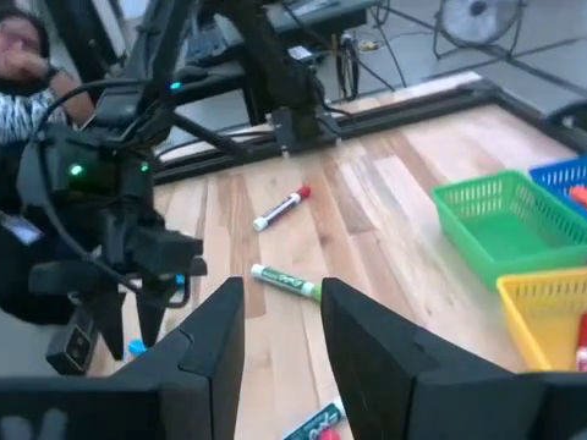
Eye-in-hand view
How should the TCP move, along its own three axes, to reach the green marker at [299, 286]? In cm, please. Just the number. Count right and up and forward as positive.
5.6, -19.2, 33.8
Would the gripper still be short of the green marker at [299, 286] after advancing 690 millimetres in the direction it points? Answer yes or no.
No.
